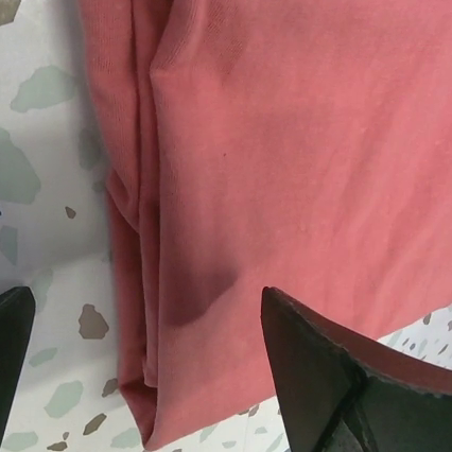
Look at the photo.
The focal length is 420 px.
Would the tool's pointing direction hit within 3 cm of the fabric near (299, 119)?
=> no
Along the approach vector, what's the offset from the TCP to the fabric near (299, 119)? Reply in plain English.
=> Ignoring sideways offset, the fabric near (299, 119) is ahead of the fingertips along the approach axis by 3.9 cm.
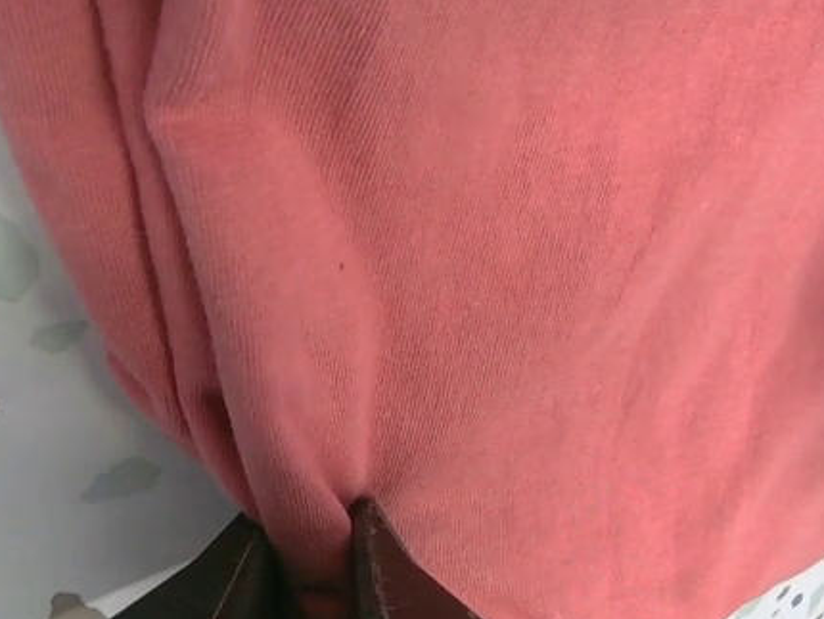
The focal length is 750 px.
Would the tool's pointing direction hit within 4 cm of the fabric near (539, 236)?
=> no
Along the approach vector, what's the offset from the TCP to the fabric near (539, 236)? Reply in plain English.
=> Ignoring sideways offset, the fabric near (539, 236) is ahead of the fingertips along the approach axis by 1.3 cm.
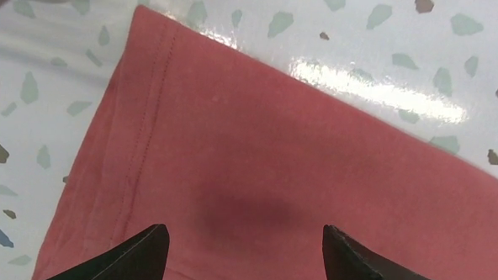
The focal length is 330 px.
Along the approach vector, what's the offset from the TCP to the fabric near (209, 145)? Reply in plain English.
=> Ignoring sideways offset, the fabric near (209, 145) is ahead of the fingertips along the approach axis by 5.3 cm.
